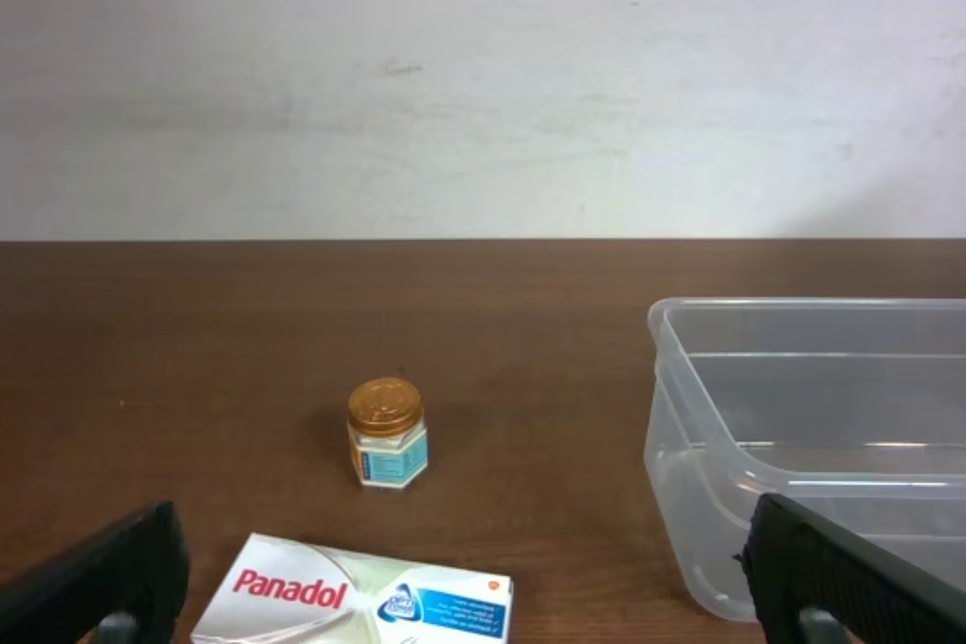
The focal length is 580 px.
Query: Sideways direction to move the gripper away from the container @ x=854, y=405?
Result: left
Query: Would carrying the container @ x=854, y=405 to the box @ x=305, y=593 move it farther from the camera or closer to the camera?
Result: closer
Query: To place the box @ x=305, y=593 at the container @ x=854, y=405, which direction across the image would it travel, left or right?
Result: right
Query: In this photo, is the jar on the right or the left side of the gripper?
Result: left
